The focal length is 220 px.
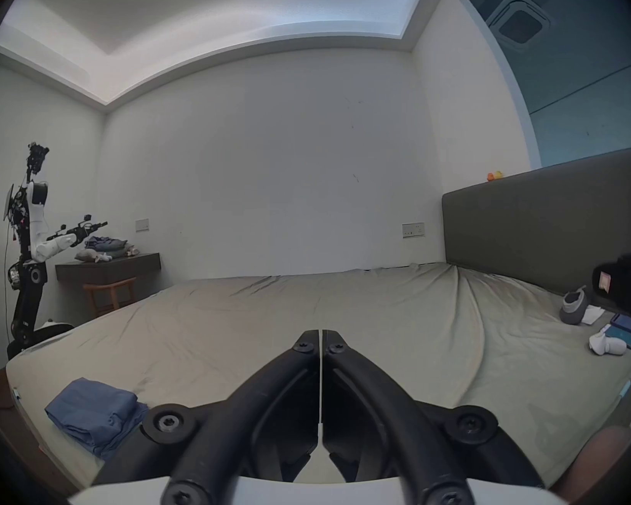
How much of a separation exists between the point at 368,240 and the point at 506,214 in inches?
35.44

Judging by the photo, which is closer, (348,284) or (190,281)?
(348,284)

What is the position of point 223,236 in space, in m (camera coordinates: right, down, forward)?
(-0.666, -0.110, 1.497)

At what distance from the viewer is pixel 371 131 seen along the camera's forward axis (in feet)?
4.55

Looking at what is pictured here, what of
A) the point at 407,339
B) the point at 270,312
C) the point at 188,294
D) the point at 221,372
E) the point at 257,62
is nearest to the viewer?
the point at 221,372

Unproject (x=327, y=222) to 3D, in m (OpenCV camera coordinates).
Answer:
(0.081, -0.203, 1.474)

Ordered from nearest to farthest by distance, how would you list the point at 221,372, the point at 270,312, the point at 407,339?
the point at 221,372 → the point at 407,339 → the point at 270,312

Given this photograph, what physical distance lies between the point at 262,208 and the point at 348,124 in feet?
2.85

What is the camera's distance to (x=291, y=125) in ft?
4.57

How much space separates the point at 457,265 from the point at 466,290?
0.56 meters

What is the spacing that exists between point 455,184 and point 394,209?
1.576 ft

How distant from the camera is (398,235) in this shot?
1.47 m

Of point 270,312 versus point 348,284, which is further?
point 348,284

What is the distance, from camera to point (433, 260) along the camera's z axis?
148.0cm

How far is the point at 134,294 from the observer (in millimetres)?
1364

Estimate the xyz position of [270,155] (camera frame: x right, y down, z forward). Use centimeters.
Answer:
(-31.8, -68.0, 142.3)

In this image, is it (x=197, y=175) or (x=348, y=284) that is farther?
(x=197, y=175)

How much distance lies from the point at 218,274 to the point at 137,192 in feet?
3.56

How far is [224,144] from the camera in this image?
1413 millimetres

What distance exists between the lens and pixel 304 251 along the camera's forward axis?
59.08 inches

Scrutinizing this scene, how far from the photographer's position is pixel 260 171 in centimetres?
143.8

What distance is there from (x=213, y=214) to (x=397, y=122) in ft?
5.03

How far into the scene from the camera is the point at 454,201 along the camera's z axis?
4.018 feet
